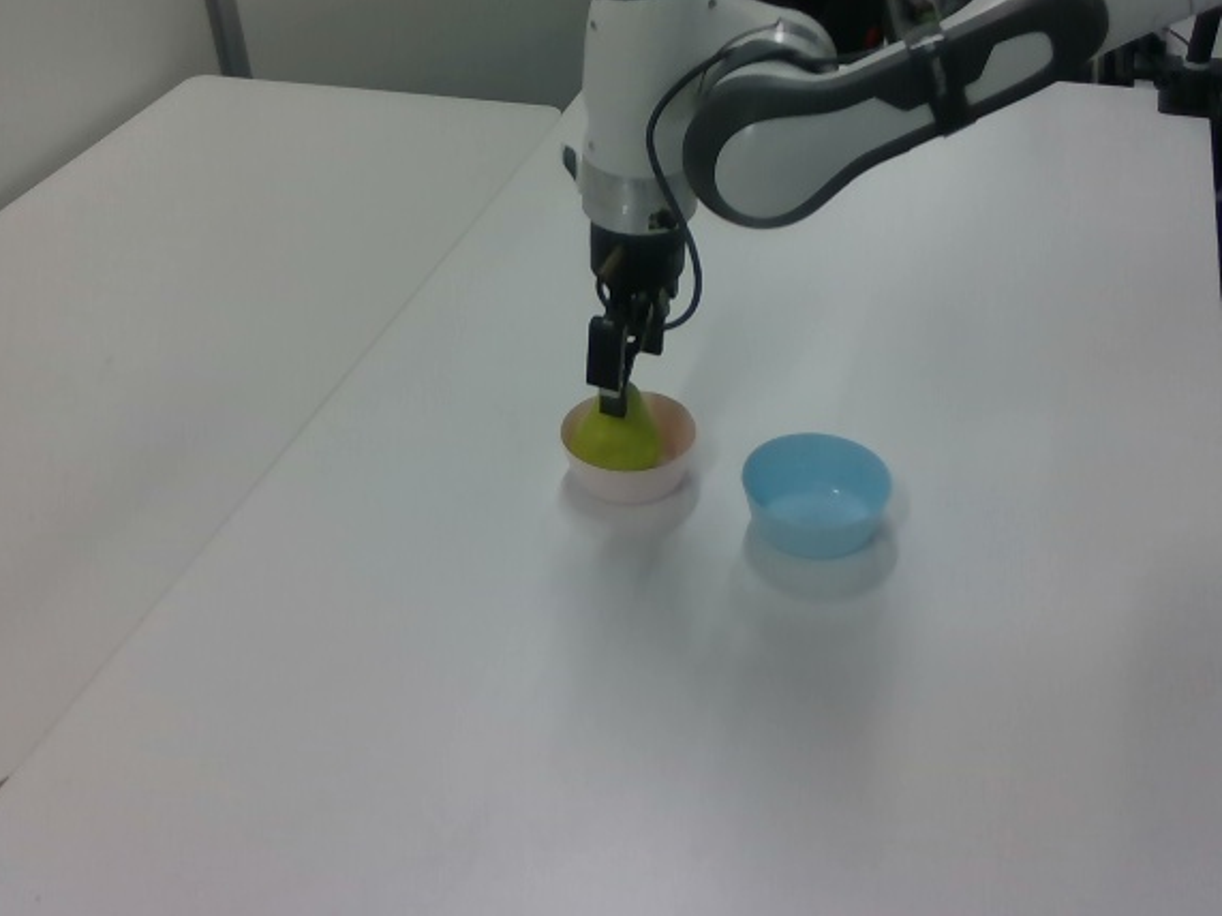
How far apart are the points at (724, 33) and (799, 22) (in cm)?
5.4
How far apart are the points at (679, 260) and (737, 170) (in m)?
0.186
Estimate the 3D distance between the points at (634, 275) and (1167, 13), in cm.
38.8
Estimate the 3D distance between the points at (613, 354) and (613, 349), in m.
0.004
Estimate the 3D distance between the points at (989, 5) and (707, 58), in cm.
19.0
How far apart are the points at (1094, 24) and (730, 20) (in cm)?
22.6
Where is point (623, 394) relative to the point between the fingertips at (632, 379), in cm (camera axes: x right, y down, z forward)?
-1.1, 1.3, -5.4
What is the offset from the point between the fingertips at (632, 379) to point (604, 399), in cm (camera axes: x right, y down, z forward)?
-2.6, 1.6, -5.2
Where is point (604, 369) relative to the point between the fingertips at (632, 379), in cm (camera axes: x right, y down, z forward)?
-2.7, -0.7, -7.0
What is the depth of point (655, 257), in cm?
97.3
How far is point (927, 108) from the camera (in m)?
0.788
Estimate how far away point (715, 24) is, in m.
0.869
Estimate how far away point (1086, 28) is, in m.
0.764
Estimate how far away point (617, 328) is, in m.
0.980
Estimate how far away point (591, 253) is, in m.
1.000
